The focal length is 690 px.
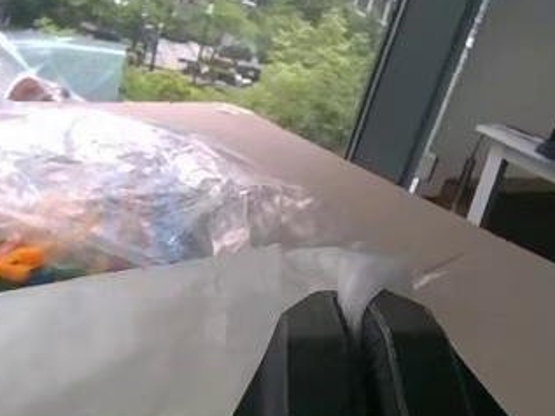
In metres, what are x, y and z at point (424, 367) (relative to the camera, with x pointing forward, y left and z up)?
(0.071, -0.015, -0.017)

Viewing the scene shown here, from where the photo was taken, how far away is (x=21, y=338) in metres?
0.10

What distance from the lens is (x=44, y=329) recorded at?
9.8 centimetres

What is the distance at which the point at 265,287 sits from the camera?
10.6 centimetres

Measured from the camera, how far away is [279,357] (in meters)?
0.07

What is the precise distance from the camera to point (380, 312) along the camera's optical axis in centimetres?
8.4

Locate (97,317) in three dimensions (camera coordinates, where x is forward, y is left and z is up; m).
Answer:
(0.102, 0.027, -0.016)

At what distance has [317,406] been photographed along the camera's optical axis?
0.07 metres

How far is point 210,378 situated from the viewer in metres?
0.09

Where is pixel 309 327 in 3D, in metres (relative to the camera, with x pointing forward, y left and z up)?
(0.080, -0.004, -0.014)

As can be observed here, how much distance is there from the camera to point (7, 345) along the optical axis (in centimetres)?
9.4

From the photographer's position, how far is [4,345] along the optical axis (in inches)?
3.69
